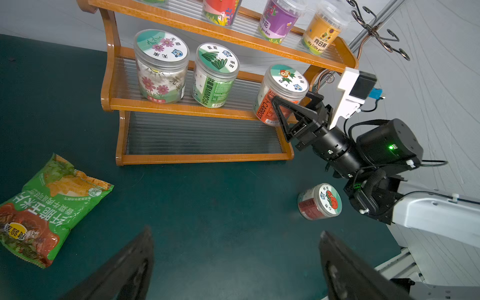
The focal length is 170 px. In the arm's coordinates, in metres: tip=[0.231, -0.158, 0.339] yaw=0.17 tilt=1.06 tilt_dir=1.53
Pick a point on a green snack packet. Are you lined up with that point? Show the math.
Green snack packet: at (52, 207)
Spot straight below the gripper: (182, 250)
Gap right in the picture ≈ -0.226 m
Gap up in the picture ≈ 0.056 m
Picture right, in the arm's axes = (cos(yaw), sin(yaw)) = (cos(0.17), sin(0.17)) = (0.986, 0.169)
Picture up, in the arm's axes = (-sin(yaw), cos(yaw)) = (-0.169, 0.986)
Move = gap right * picture right + gap up * picture up = -0.226 * (0.986, 0.169) + 0.056 * (-0.169, 0.986) = (-0.232, 0.017) m
Goal = tip + move = (0.231, -0.158) + (-0.232, 0.017) = (-0.001, -0.141) m
Distance to move = sqrt((-0.232)^2 + 0.017^2) = 0.233 m
Lined up (within 0.02 m)? 0.233 >= 0.02, so no
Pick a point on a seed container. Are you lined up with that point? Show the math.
Seed container: at (283, 91)
Spot straight below the gripper: (182, 250)
Gap right in the picture ≈ 0.110 m
Gap up in the picture ≈ 0.219 m
Picture right, in the arm's axes = (cos(yaw), sin(yaw)) = (cos(0.17), sin(0.17)) = (0.986, 0.169)
Picture up, in the arm's axes = (-sin(yaw), cos(yaw)) = (-0.169, 0.986)
Move = gap right * picture right + gap up * picture up = 0.110 * (0.986, 0.169) + 0.219 * (-0.169, 0.986) = (0.071, 0.235) m
Goal = tip + move = (0.231, -0.158) + (0.071, 0.235) = (0.302, 0.077) m
Distance to move = sqrt(0.071^2 + 0.235^2) = 0.245 m
Lined up (within 0.02 m)? 0.245 >= 0.02, so no
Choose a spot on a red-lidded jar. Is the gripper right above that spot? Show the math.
Red-lidded jar: at (319, 202)
Spot straight below the gripper: (182, 250)
Gap right in the picture ≈ 0.326 m
Gap up in the picture ≈ 0.102 m
Picture right, in the arm's axes = (cos(yaw), sin(yaw)) = (cos(0.17), sin(0.17)) = (0.986, 0.169)
Picture up, in the arm's axes = (-sin(yaw), cos(yaw)) = (-0.169, 0.986)
Move = gap right * picture right + gap up * picture up = 0.326 * (0.986, 0.169) + 0.102 * (-0.169, 0.986) = (0.304, 0.156) m
Goal = tip + move = (0.231, -0.158) + (0.304, 0.156) = (0.535, -0.002) m
Distance to move = sqrt(0.304^2 + 0.156^2) = 0.342 m
Lined up (within 0.02 m)? 0.342 >= 0.02, so no
